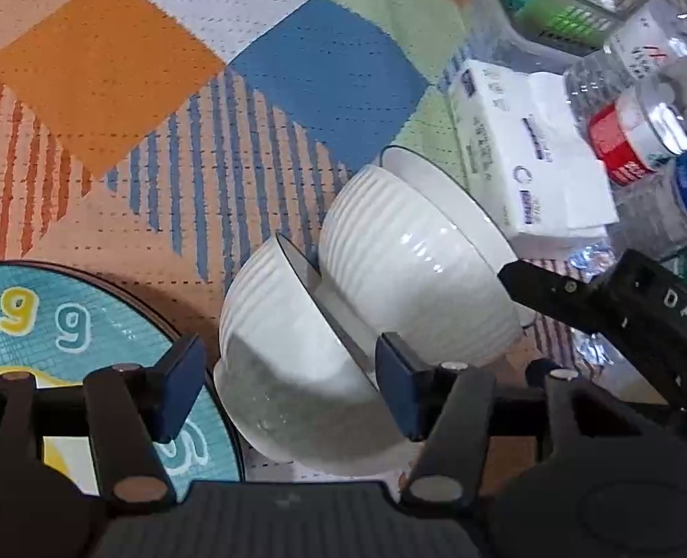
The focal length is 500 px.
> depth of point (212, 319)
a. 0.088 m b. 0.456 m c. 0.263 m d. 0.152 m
c.
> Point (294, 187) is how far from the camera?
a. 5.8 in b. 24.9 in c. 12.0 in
c.
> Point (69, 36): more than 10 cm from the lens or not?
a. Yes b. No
a.
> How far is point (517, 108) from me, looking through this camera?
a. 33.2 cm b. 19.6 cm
a.
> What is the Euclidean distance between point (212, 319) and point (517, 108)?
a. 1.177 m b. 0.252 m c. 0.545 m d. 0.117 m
b.
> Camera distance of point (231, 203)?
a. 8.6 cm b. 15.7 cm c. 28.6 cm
c.
